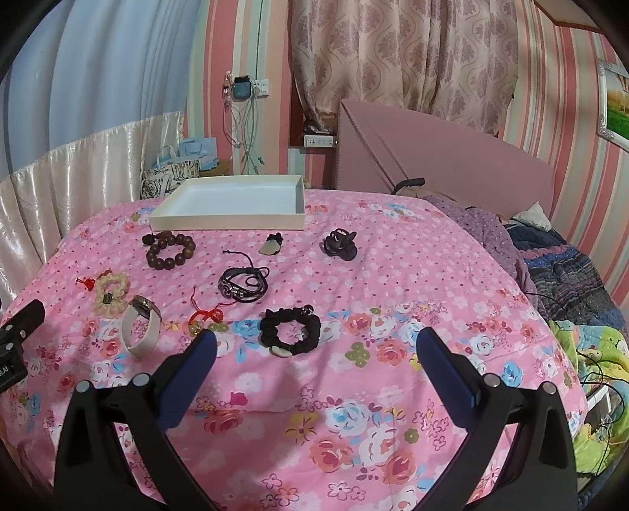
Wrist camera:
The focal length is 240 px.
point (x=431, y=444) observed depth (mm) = 155
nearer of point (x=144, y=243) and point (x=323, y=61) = point (x=144, y=243)
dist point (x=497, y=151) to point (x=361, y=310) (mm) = 1582
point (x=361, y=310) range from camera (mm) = 300
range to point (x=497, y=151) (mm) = 1124
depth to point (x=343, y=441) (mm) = 165
